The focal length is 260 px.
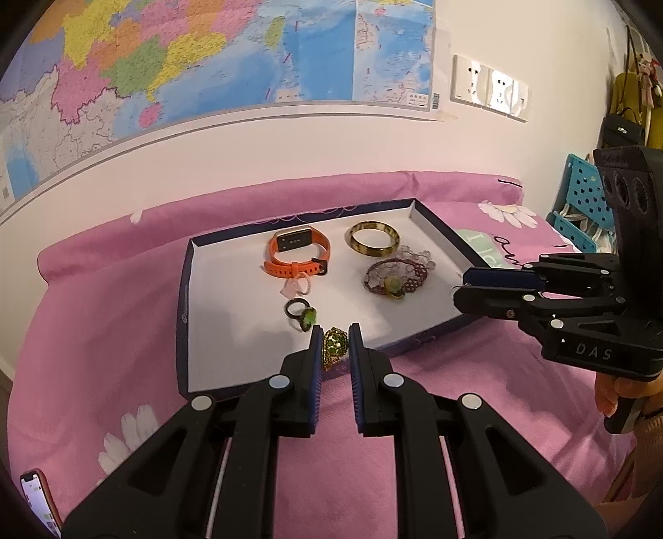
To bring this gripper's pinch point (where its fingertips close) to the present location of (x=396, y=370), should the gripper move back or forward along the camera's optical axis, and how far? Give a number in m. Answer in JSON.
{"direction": "forward", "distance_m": 0.054}

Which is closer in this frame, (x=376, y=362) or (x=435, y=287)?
(x=376, y=362)

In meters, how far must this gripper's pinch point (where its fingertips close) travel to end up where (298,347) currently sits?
0.079

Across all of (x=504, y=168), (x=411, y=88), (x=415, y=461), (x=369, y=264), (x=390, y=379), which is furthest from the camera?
(x=504, y=168)

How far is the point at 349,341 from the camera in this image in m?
0.108

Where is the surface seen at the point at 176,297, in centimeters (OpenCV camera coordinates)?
(-16.4, 3.2, 22.8)

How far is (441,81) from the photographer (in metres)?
0.303

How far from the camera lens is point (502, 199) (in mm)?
470

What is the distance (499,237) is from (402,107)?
244 mm

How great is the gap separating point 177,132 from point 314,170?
0.674 ft

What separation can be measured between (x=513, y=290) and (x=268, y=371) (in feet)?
0.581

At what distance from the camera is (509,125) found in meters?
0.387

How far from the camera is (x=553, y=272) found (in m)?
0.128

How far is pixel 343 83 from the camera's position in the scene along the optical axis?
0.922 ft

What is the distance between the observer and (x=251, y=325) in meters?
0.210

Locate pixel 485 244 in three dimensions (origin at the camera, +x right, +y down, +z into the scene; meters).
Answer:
(0.210, -0.031, 0.307)

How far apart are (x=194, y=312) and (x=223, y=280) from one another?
0.051 metres

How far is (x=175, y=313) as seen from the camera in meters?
0.214

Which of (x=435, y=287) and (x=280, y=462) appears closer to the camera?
(x=280, y=462)

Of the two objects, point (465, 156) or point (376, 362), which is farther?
point (465, 156)

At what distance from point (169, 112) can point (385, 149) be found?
12.62 inches

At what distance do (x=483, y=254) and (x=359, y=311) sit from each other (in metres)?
0.200

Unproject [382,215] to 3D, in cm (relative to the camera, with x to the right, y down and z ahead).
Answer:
(6.6, -7.0, 33.4)

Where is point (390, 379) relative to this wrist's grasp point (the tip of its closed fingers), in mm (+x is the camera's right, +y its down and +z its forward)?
(19, 3, -52)

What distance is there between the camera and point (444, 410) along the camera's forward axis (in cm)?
6.8

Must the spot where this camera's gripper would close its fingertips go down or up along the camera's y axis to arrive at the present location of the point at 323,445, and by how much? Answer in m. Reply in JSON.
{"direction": "down", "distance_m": 0.084}

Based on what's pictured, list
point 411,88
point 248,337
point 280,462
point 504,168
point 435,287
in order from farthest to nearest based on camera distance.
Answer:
point 504,168
point 411,88
point 435,287
point 248,337
point 280,462
